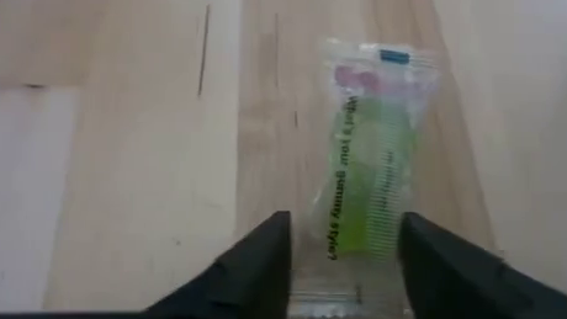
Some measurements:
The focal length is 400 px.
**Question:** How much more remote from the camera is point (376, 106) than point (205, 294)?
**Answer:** approximately 2.3 in

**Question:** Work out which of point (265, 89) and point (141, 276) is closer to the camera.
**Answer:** point (141, 276)

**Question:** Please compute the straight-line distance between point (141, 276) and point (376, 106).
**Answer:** approximately 3.2 in

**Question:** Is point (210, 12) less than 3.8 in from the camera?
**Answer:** no

